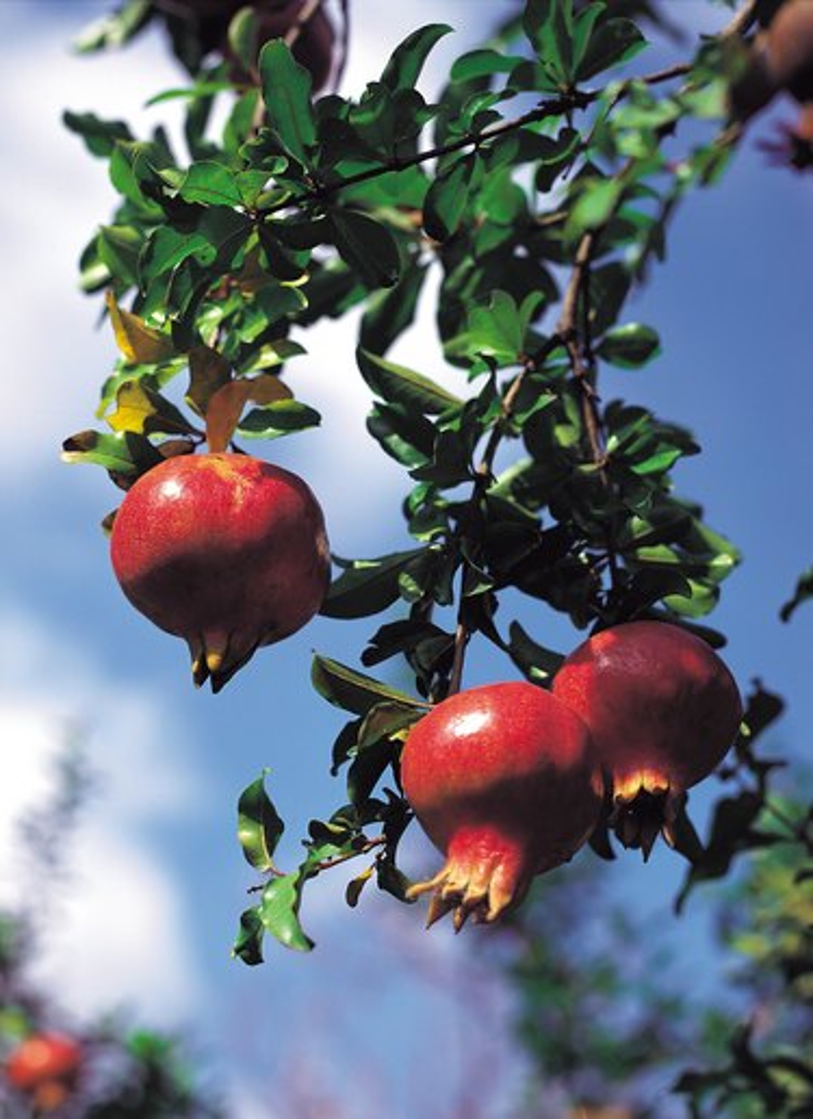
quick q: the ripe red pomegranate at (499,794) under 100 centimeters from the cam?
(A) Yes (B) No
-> (A) Yes
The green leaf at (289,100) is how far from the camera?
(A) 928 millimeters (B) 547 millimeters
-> (A) 928 millimeters
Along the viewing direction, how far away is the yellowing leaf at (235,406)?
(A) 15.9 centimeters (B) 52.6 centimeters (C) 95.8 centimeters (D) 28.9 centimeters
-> (C) 95.8 centimeters
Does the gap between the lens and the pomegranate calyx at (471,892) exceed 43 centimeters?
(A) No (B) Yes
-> (B) Yes
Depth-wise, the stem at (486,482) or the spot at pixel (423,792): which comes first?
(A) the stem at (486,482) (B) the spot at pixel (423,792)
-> (B) the spot at pixel (423,792)
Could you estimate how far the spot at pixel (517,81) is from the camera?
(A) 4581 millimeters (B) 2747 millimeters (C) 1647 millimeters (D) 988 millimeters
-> (D) 988 millimeters
